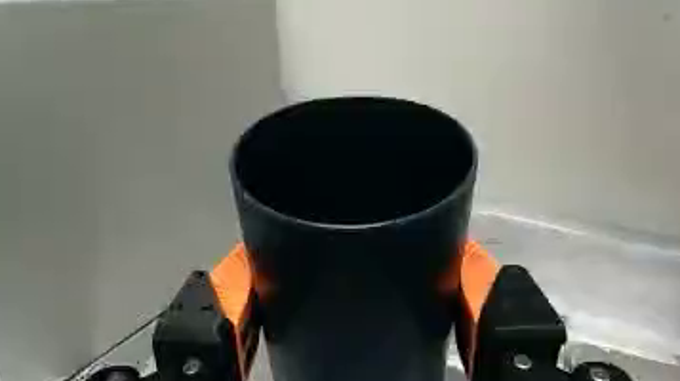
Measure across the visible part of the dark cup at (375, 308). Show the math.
True span: about 5.8 cm
Edge pixels: (260, 308), (454, 308)
Apparent span = 454 - 260 = 194 px
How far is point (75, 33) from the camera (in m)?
0.324
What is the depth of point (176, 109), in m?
0.414
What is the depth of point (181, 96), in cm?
41.7
